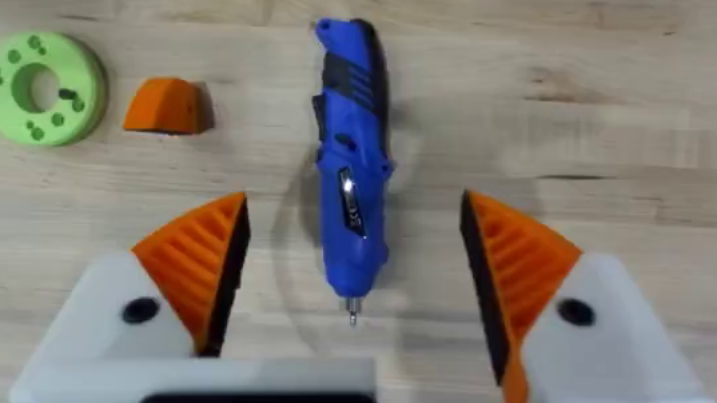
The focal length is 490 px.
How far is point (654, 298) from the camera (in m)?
0.39
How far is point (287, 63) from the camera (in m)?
0.38
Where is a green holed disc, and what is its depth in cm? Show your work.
Pixel: (32, 52)
Opposite edges: (43, 32), (43, 144)
Size in the image = 144 - 32 = 112 px
Actual size ≈ 8.4 cm
Depth = focal length * actual size / size in the image = 490 * 8.4 / 112 = 36.8 cm
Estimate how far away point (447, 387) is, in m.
0.39
